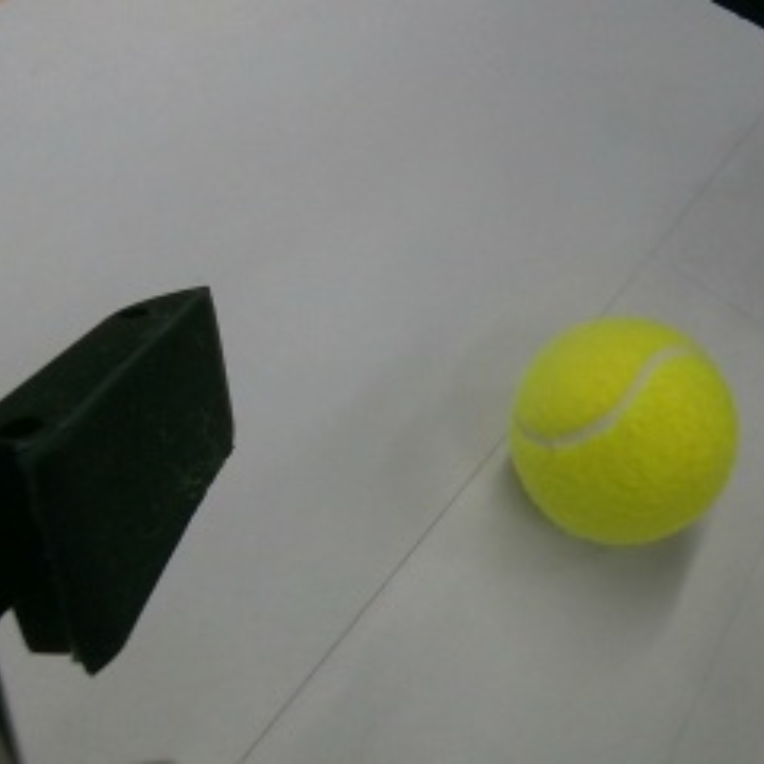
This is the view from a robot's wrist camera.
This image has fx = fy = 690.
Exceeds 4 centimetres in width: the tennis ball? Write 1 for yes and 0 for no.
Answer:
1
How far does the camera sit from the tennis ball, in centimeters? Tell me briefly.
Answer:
Roughly 17.7 centimetres.
